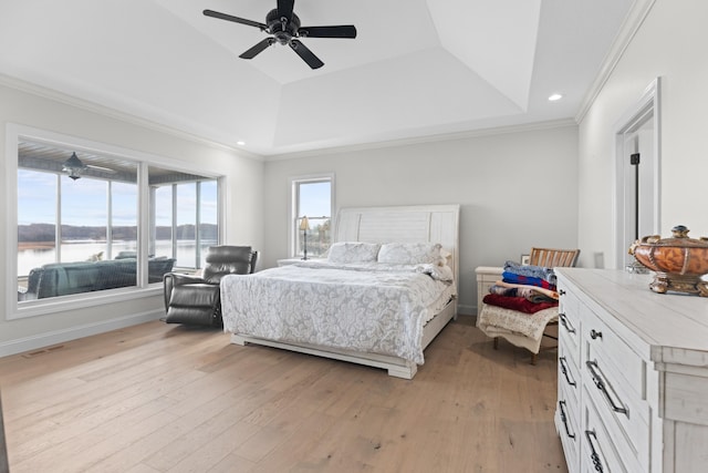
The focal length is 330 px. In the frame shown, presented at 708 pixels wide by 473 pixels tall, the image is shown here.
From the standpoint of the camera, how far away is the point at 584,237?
12.5 ft

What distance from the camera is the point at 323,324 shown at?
2971 millimetres

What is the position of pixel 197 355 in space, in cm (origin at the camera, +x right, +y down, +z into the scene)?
(-153, 116, 323)

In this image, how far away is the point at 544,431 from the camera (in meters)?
2.00

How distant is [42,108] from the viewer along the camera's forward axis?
3.37m

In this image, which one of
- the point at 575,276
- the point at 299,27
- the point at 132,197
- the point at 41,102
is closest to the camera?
the point at 575,276

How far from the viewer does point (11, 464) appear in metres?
1.71

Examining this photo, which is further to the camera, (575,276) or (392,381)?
(392,381)

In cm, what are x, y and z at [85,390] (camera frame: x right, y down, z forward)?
(-204, 117, 251)

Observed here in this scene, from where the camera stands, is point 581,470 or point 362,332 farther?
point 362,332

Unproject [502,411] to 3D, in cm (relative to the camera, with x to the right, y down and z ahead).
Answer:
(100, 118, 222)

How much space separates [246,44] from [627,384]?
385cm

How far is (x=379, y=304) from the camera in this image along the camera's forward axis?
2768mm

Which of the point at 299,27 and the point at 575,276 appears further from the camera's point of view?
the point at 299,27

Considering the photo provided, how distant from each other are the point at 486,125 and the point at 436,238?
5.48ft

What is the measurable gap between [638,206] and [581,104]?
1752 millimetres

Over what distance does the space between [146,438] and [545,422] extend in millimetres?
2440

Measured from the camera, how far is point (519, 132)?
4488mm

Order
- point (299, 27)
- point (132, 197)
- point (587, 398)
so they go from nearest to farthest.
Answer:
point (587, 398), point (299, 27), point (132, 197)

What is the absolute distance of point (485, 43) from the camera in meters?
2.94

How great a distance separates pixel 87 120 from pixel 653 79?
16.7 feet

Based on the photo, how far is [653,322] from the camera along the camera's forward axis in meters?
0.77

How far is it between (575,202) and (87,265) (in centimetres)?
604
